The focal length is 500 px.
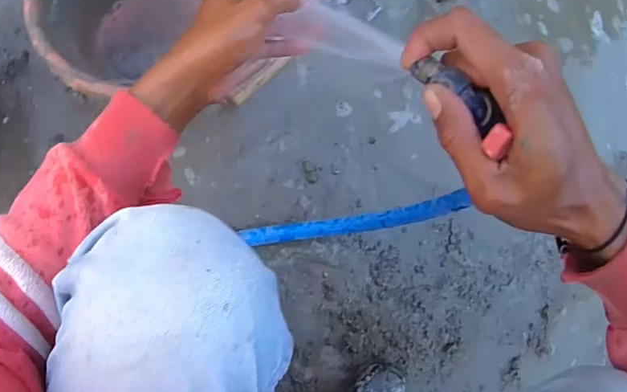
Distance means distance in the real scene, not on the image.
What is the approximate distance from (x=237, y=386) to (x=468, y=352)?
2.079 ft

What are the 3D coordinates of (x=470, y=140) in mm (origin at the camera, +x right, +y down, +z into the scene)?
(78, -24, 232)

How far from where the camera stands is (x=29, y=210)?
286 mm

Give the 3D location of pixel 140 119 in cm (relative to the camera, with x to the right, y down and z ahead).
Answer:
(-11.4, -5.0, 30.8)

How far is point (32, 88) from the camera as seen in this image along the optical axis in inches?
23.54

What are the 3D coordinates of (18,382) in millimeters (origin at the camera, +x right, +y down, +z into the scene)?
(-171, 123, 249)

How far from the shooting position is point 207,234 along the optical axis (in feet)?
0.787

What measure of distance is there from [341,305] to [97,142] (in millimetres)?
472

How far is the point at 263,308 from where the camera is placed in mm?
232

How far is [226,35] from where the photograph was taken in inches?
12.98

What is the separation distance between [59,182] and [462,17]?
0.871 feet

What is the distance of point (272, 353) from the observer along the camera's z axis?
0.815 feet

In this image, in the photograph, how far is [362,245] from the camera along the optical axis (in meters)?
0.722

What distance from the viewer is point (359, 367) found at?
2.217 ft

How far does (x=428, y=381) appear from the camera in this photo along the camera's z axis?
0.731m
